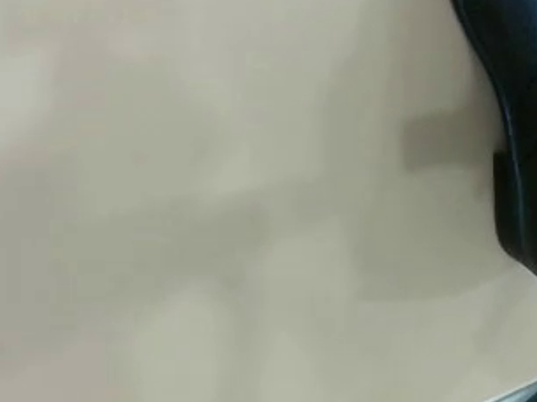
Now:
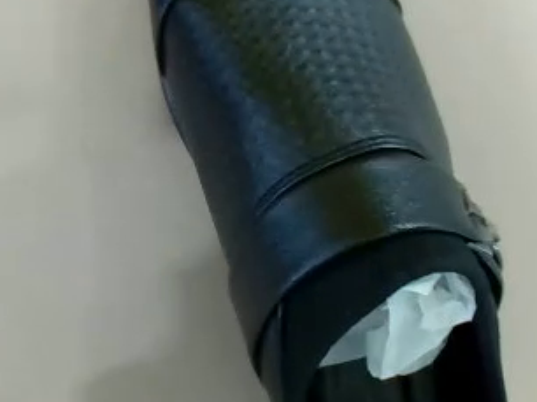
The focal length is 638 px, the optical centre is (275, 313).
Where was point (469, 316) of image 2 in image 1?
out of view
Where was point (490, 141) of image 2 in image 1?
out of view
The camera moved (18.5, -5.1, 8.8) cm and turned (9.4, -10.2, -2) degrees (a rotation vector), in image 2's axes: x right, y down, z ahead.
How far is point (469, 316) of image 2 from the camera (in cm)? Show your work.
In image 1: out of view, so can't triangulate
Depth ≈ 15.9 cm
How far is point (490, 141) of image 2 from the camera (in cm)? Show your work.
In image 1: out of view, so can't triangulate
Depth ≈ 23.7 cm
